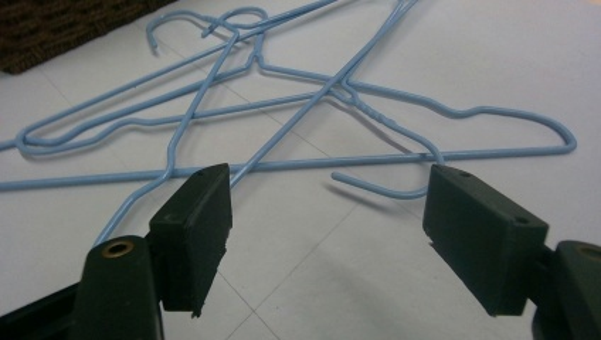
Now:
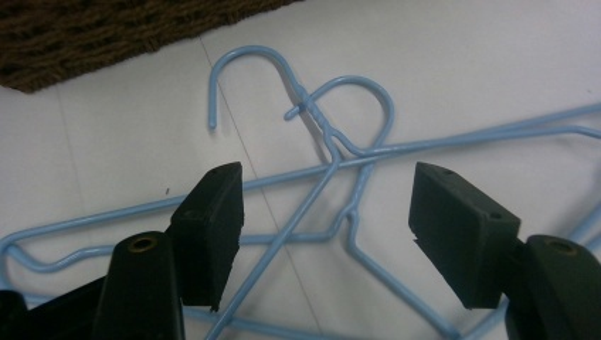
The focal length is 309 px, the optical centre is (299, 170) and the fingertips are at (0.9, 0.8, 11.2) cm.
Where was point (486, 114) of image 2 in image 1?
out of view
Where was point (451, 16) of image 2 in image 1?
out of view
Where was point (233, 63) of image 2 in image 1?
[159, 26]
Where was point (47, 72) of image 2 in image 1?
[31, 53]
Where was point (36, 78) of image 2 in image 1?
[23, 59]
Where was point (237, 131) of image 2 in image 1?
[173, 50]
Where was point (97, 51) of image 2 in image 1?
[64, 33]
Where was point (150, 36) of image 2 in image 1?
[99, 19]
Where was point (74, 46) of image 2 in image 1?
[48, 29]
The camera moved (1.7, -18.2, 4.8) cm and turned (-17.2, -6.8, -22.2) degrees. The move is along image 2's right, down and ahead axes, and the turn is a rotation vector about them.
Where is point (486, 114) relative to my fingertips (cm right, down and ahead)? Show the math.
Match in image 1: out of view, so can't triangulate
Depth by eye ≈ 18.5 cm
Right of the camera ≈ 11.4 cm
Down from the camera ≈ -3.4 cm
Offset = (right, down, depth) − fingertips = (11.4, -3.4, 18.5) − (0.9, 0.8, 11.2) = (10.5, -4.2, 7.3) cm
Is that point where the fingertips would close? no
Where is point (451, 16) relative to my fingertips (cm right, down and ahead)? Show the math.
Match in image 1: out of view, so can't triangulate
Depth by eye ≈ 20.7 cm
Right of the camera ≈ 10.3 cm
Down from the camera ≈ -10.5 cm
Offset = (right, down, depth) − fingertips = (10.3, -10.5, 20.7) − (0.9, 0.8, 11.2) = (9.4, -11.3, 9.5) cm
Is that point where the fingertips would close? no
